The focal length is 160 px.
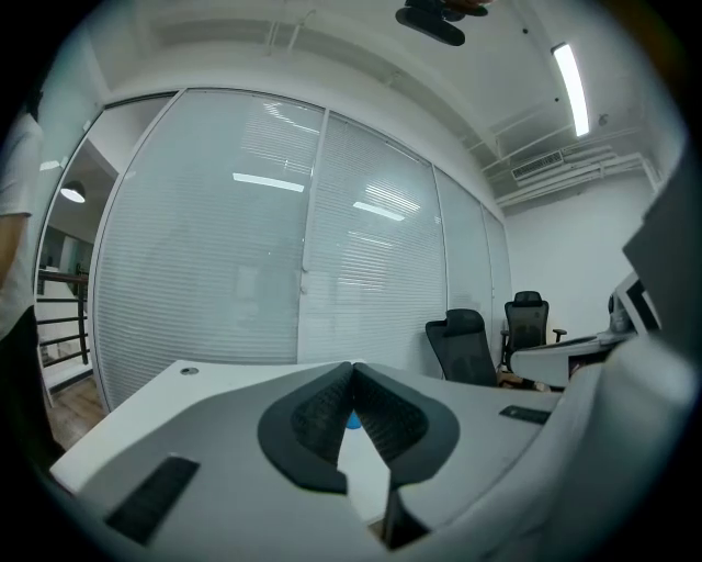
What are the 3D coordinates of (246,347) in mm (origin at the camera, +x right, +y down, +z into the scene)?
(-416, 282, 575)

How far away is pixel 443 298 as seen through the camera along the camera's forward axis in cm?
111.6

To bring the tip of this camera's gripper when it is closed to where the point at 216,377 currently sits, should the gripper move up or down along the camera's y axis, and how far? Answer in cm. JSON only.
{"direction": "down", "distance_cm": 25.7}

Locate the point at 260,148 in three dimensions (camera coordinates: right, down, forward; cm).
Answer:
(-45.8, -66.7, 66.1)

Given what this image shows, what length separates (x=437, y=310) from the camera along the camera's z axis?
1070mm

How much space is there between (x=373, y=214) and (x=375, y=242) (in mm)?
167

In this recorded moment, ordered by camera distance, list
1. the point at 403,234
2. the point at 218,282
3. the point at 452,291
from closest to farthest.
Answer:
1. the point at 218,282
2. the point at 403,234
3. the point at 452,291

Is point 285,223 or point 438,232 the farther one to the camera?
point 438,232

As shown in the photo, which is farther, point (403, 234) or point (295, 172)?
point (403, 234)

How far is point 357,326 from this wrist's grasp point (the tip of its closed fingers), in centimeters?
71.1

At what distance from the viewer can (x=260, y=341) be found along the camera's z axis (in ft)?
1.979

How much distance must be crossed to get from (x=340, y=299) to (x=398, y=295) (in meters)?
0.362

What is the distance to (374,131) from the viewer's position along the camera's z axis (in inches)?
40.85

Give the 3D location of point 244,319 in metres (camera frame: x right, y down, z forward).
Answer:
(-0.421, 0.169, 0.585)

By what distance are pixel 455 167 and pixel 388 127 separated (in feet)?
3.505

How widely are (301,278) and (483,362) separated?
1162mm

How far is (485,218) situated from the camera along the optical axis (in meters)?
1.760

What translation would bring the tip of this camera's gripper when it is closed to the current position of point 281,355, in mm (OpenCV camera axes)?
(-296, 275, 523)

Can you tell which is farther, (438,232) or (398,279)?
(438,232)

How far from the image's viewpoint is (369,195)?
3.000ft

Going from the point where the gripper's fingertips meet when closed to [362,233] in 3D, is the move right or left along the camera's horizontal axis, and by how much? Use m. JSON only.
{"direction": "right", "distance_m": 0.062}

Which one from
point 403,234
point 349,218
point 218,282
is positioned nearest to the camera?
point 218,282

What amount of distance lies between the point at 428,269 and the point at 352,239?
591 mm

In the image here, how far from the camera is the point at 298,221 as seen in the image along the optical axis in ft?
2.374

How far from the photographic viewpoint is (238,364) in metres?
0.504

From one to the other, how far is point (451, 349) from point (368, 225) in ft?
2.813

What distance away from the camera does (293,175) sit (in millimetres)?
729
